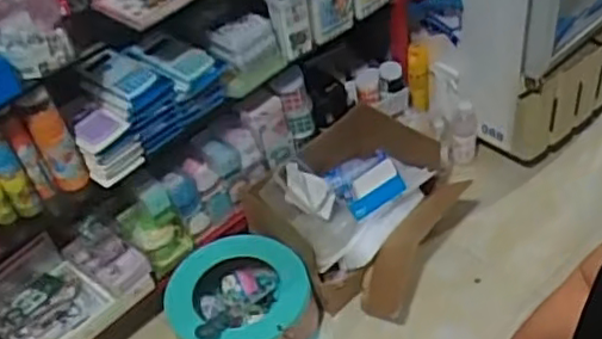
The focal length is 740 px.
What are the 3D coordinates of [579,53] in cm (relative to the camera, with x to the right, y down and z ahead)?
(66.8, -27.9, 173.4)

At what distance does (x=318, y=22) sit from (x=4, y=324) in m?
0.849

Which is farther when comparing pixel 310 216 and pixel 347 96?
pixel 347 96

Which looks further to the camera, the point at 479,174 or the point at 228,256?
the point at 479,174

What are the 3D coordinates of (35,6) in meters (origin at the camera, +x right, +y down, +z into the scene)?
(-0.406, -0.249, 1.195)

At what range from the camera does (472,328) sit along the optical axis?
4.998ft

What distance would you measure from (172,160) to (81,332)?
380 mm

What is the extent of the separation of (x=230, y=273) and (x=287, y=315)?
226 millimetres

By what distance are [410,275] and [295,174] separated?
0.342 meters

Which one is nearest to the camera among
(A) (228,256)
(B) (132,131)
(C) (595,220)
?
(B) (132,131)

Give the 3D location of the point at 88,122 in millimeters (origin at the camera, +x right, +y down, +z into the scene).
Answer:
(-365, -80, 1324)

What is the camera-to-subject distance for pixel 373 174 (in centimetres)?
165.9

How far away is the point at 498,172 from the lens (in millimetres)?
1831

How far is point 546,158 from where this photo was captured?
186.1 centimetres

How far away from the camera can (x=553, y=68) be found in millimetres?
1678

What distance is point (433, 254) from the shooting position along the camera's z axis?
1653mm

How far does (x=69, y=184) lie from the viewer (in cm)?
132.7

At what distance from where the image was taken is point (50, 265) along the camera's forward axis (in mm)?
1524

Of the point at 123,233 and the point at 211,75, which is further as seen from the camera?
the point at 123,233

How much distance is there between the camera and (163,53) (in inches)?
57.18

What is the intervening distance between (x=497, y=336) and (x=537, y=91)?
0.571 m

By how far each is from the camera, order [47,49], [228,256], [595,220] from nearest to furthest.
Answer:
1. [47,49]
2. [228,256]
3. [595,220]

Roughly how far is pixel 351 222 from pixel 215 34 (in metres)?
0.500
